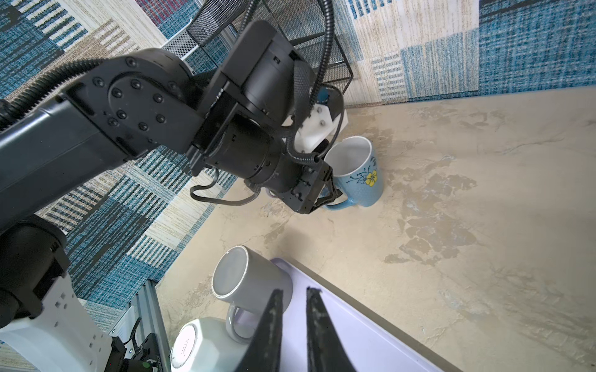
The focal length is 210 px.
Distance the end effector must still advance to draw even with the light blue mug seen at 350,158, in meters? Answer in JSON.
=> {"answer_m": 0.298}
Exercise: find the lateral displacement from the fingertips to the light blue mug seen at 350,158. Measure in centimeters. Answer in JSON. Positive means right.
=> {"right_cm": 10.7}
